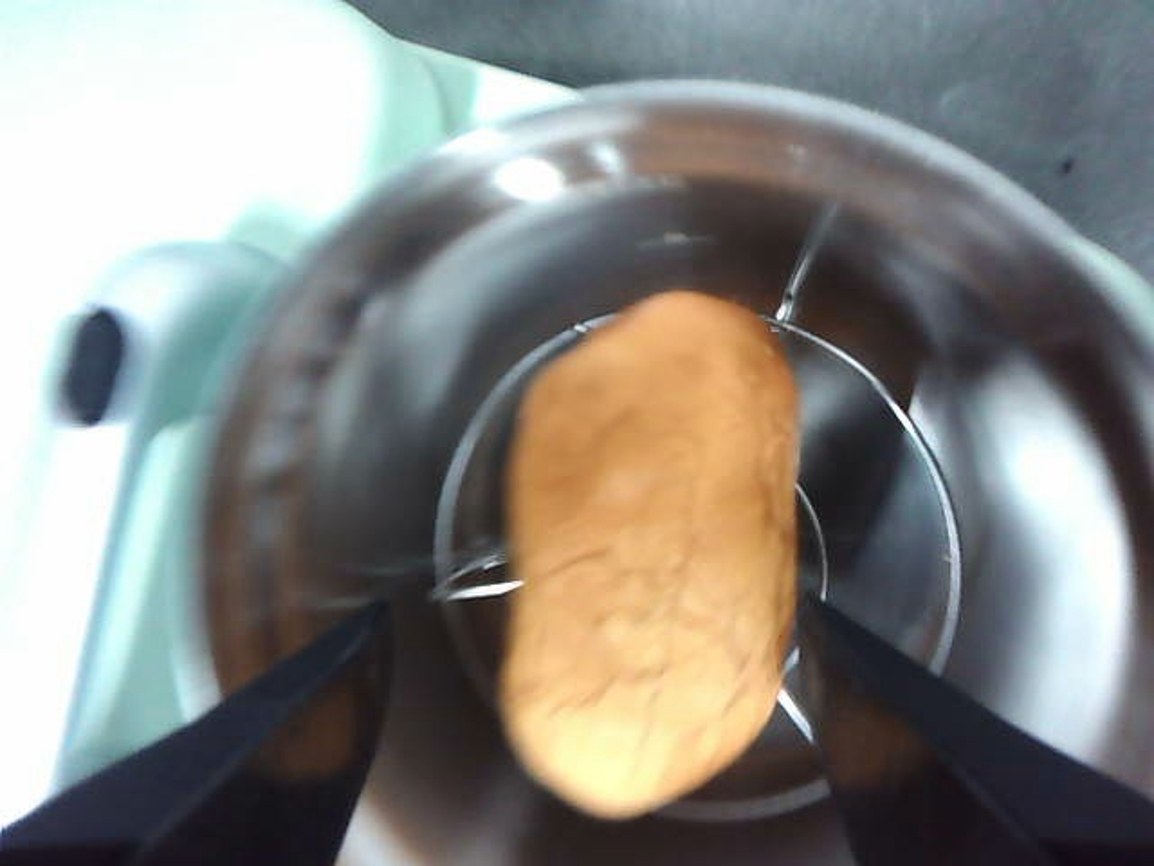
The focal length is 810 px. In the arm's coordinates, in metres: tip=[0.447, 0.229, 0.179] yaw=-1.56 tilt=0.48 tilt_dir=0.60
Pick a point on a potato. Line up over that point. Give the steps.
Potato: pixel (650, 552)
Where the gripper would land: (611, 614)
Error right in the picture ≈ 0.005 m
Error up in the picture ≈ 0.010 m
Picture right, in the arm's axes = (cos(yaw), sin(yaw)) = (cos(-1.56), sin(-1.56)) = (0.011, -1.000)
Picture up, in the arm's axes = (-sin(yaw), cos(yaw)) = (1.000, 0.011)
Move = error right × picture right + error up × picture up = 0.005 × (0.011, -1.000) + 0.010 × (1.000, 0.011) = (0.010, -0.005) m
New position = tip + move = (0.447, 0.229) + (0.010, -0.005) = (0.457, 0.224) m
Length of the move = √(0.010² + (-0.005)²) = 0.011 m
Lined up before the move (within 0.02 m)? 0.011 < 0.02, so yes
